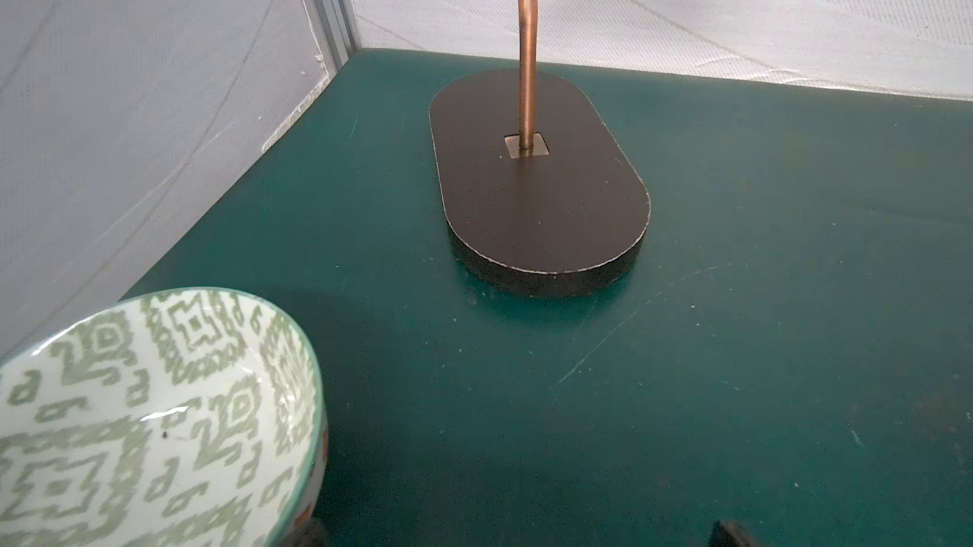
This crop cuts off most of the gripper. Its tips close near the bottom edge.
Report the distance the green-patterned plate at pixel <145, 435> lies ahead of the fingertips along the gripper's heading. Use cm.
I'd say 6 cm.
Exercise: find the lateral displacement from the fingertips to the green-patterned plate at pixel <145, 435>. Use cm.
It's 14 cm to the left.
